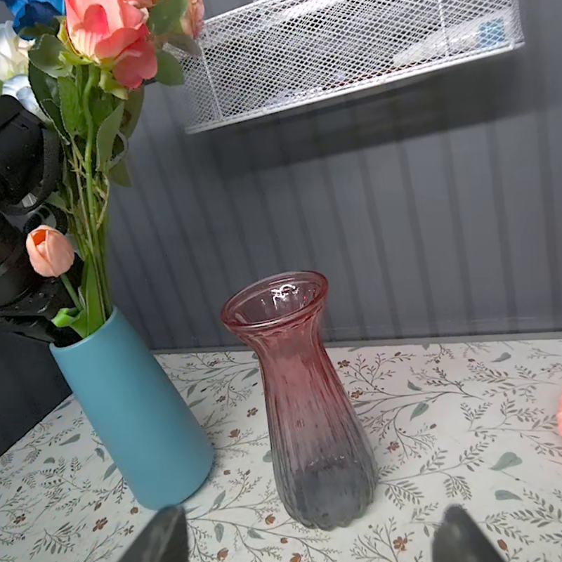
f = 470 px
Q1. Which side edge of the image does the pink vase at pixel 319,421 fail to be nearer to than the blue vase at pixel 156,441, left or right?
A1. Left

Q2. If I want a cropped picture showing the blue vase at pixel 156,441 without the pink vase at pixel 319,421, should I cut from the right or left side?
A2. Right

